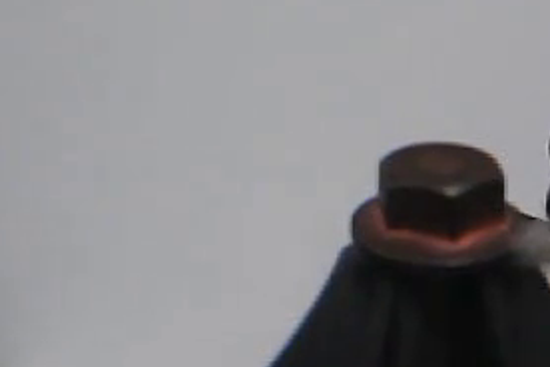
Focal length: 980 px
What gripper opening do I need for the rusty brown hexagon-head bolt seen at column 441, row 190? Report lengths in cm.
1.4 centimetres.
